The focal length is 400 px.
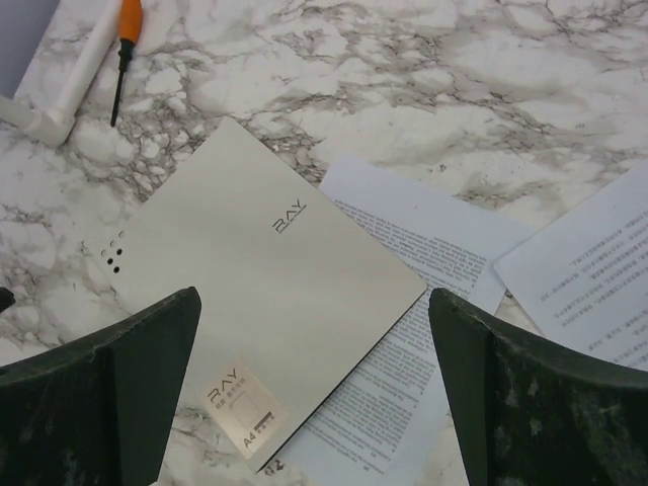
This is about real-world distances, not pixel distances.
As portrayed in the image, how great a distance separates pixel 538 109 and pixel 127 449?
0.42 m

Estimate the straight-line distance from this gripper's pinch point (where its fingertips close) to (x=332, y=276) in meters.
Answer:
0.25

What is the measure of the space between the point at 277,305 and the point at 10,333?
36.7 centimetres

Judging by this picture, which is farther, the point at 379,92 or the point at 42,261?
the point at 42,261

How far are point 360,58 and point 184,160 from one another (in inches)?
9.52

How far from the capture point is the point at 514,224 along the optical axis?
0.36 m

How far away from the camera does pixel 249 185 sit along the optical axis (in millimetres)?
448

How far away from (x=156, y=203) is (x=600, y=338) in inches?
18.82

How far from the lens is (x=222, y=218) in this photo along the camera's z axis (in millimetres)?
450

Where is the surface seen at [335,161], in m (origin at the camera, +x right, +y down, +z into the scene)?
(0.009, -0.091, 0.429)

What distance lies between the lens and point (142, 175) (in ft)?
1.63

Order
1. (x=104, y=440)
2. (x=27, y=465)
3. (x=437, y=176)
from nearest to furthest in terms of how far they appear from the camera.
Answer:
(x=27, y=465) → (x=104, y=440) → (x=437, y=176)

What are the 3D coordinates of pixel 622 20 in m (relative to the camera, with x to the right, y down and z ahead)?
(0.287, -0.219, 0.382)

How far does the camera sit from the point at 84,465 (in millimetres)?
81

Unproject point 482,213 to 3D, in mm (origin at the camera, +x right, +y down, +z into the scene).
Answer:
(147, -31, 375)

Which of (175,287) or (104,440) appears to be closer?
(104,440)

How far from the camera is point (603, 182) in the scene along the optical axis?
1.158 ft

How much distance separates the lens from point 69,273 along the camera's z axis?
0.49 m

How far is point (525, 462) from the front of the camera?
0.08 m

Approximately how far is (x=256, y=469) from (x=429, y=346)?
0.20 meters

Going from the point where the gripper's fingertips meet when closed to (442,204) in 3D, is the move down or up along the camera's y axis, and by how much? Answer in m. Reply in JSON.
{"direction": "up", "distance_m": 0.060}

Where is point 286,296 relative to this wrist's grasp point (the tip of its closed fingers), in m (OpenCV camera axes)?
(-0.036, 0.032, 0.258)

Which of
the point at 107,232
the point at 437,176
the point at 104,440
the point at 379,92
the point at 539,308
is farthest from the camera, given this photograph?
the point at 107,232

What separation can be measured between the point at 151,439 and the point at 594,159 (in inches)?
16.07

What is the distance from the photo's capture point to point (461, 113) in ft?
1.32

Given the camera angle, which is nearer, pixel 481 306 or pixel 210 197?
pixel 481 306

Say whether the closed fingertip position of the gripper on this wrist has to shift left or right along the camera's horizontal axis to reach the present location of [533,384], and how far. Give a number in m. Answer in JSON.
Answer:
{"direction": "right", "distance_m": 0.045}
